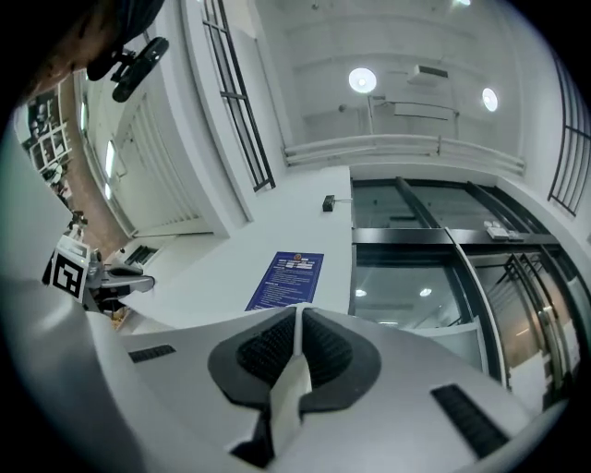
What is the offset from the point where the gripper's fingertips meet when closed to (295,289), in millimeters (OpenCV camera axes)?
(-14, 185, 521)

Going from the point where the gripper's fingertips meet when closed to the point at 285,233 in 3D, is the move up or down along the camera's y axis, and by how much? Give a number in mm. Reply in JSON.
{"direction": "up", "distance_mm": 92}

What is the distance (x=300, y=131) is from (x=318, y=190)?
2343 millimetres

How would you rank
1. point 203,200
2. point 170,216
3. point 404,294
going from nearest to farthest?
point 404,294, point 203,200, point 170,216

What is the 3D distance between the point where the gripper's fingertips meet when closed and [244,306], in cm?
62.9

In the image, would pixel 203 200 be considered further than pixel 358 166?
No

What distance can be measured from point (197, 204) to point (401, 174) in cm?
326.8

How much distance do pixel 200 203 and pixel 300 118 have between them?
3.086 m

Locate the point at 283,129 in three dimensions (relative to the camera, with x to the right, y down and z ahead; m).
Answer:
(-0.364, -2.408, 2.629)

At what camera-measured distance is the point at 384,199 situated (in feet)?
6.946

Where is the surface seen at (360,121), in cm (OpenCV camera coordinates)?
(135.1, -259.2, 241.3)

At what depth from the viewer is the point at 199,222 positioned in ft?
5.140

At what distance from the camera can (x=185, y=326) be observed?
0.556 metres

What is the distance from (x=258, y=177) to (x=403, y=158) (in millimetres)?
2765

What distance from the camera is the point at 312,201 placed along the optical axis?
138.0 centimetres

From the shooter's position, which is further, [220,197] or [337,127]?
[337,127]

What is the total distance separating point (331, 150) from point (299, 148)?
0.685m

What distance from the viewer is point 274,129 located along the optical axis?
2.444 meters

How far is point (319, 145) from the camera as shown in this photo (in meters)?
2.535

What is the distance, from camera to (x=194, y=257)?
3.659 feet

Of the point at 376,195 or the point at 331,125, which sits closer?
the point at 376,195

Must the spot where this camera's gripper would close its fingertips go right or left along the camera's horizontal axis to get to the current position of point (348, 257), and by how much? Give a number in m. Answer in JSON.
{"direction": "right", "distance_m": 0.267}

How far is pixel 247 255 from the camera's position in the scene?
3.059 ft

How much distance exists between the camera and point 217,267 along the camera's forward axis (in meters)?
0.910

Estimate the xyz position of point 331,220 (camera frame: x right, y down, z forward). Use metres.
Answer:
(0.244, -0.137, 1.032)

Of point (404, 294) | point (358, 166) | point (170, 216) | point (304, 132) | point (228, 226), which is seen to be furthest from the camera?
point (304, 132)

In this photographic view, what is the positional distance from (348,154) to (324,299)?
9.376 ft
